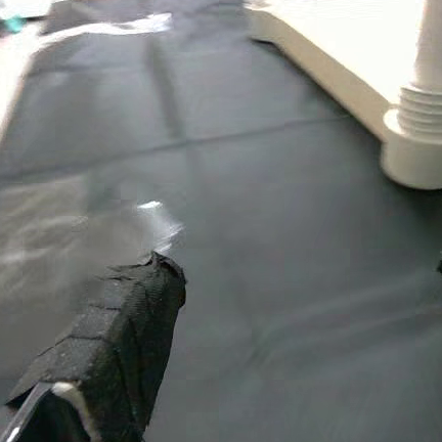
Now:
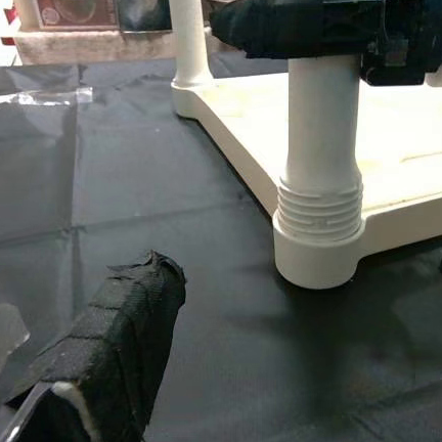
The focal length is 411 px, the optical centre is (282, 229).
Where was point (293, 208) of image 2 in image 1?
[417, 107]
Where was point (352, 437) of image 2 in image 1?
out of view
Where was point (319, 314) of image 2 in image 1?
[436, 212]
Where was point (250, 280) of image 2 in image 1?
[363, 184]
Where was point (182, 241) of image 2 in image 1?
[289, 152]
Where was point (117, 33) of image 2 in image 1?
out of view
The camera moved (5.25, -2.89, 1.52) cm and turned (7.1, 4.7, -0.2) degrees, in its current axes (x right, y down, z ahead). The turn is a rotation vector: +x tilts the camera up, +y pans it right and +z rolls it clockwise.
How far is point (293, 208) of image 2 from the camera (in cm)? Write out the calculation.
Match in image 1: (417, 107)
Lens distortion: small
With the camera's turn undone = (417, 107) rotated by (-7.1, -4.7, 0.2) degrees = (378, 163)
Shift in x = 378 - 293 = 85 px
Pixels from centre = 378 - 282 = 96 px
Depth = (focal length × move right - pixels from centre × move ahead) / shift = (411 × 5.25 - 96 × 1.52) / 85 = (2157.75 - 145.92) / 85 = 2011.83 / 85 = 23.7 cm
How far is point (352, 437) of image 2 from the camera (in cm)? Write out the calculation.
Match in image 1: out of view, so can't triangulate
Estimated depth ≈ 18.3 cm
